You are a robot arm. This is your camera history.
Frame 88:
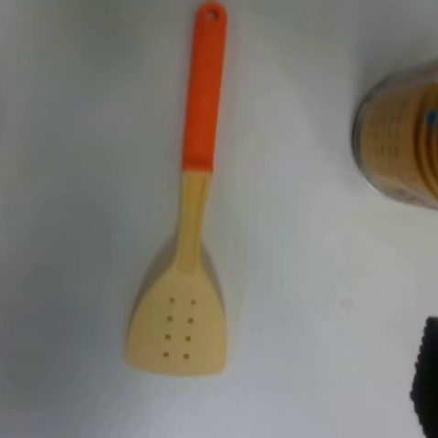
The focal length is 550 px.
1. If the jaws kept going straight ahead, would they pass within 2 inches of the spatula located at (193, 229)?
yes
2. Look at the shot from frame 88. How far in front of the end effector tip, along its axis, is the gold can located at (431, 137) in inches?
2.9 inches
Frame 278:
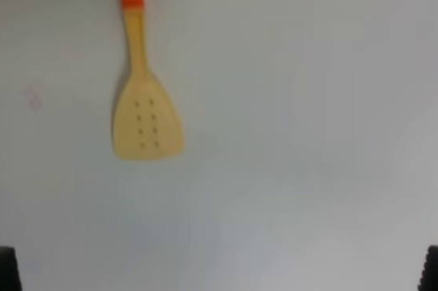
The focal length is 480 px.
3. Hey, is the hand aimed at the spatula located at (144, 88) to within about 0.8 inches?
no
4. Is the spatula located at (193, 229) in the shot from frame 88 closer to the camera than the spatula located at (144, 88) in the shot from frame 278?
yes
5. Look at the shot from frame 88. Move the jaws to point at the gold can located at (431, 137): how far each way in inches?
right: 3.0 inches and up: 1.2 inches
